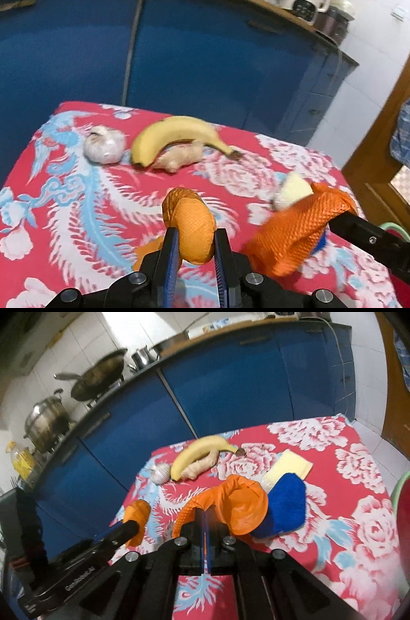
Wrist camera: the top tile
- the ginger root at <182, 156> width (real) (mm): 31
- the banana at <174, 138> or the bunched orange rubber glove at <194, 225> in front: bunched orange rubber glove
